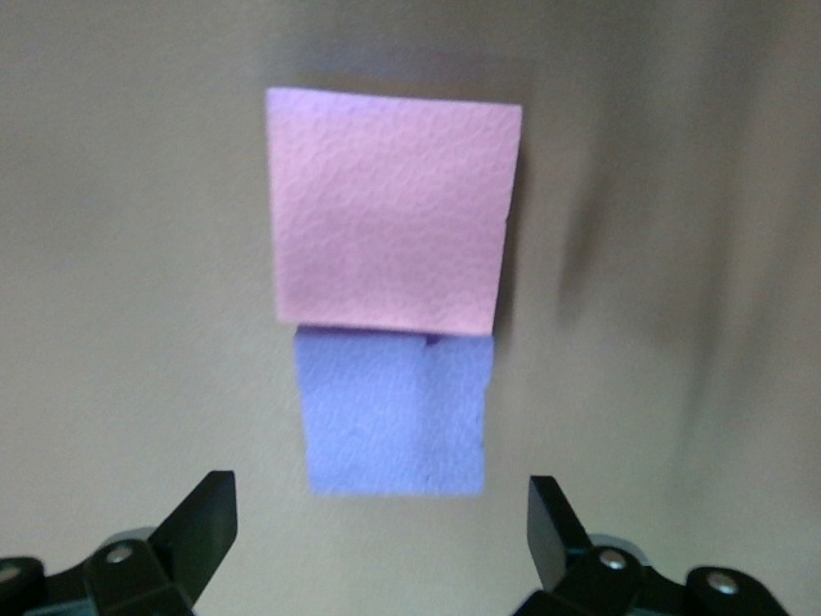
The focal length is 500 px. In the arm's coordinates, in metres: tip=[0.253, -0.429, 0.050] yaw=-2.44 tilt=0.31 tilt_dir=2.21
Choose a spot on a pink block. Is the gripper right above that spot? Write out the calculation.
Pink block: pixel (391, 212)
Spot straight below the gripper: (385, 479)
Error right in the picture ≈ 0.008 m
Error up in the picture ≈ 0.096 m
Picture right, in the arm's axes = (cos(yaw), sin(yaw)) = (cos(-2.44), sin(-2.44)) = (-0.764, -0.645)
Picture up, in the arm's axes = (-sin(yaw), cos(yaw)) = (0.645, -0.764)
Move = error right × picture right + error up × picture up = 0.008 × (-0.764, -0.645) + 0.096 × (0.645, -0.764) = (0.056, -0.079) m
New position = tip + move = (0.253, -0.429) + (0.056, -0.079) = (0.309, -0.508) m
Distance to move = √(0.056² + (-0.079)²) = 0.097 m
Lined up (within 0.02 m)? 0.097 ≥ 0.02, so no
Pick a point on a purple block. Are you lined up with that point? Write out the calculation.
Purple block: pixel (395, 411)
Spot straight below the gripper: (385, 479)
Error right in the picture ≈ 0.005 m
Error up in the picture ≈ 0.029 m
Picture right, in the arm's axes = (cos(yaw), sin(yaw)) = (cos(-2.44), sin(-2.44)) = (-0.764, -0.645)
Picture up, in the arm's axes = (-sin(yaw), cos(yaw)) = (0.645, -0.764)
Move = error right × picture right + error up × picture up = 0.005 × (-0.764, -0.645) + 0.029 × (0.645, -0.764) = (0.015, -0.025) m
New position = tip + move = (0.253, -0.429) + (0.015, -0.025) = (0.268, -0.454) m
Distance to move = √(0.015² + (-0.025)²) = 0.029 m
Lined up (within 0.02 m)? 0.029 ≥ 0.02, so no
